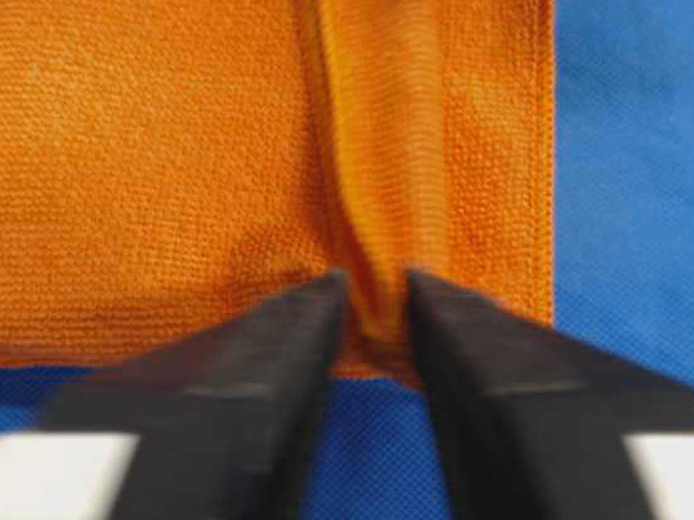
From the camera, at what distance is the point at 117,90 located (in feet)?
0.582

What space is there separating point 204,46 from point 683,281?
0.123 m

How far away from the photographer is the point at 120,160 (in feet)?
0.569

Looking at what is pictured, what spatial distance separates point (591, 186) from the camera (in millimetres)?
188

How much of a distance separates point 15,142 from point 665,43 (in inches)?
6.10

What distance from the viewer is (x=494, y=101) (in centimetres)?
17.1

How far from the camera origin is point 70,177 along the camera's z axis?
0.563 ft

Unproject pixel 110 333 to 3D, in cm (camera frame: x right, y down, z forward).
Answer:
(-5.0, 1.6, 16.8)

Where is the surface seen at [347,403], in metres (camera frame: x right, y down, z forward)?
(0.000, 0.032, 0.177)

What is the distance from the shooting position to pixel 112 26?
18.1 centimetres

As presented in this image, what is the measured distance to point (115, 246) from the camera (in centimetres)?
16.9

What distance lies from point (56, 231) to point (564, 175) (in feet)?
0.381

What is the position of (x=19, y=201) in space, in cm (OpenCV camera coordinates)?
(-7.0, -1.3, 17.0)

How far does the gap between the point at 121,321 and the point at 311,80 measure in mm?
68

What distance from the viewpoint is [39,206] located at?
0.170m

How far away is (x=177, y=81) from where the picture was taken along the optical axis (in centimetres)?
18.0

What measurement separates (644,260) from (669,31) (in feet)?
0.192

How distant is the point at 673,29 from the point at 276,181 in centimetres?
10.6
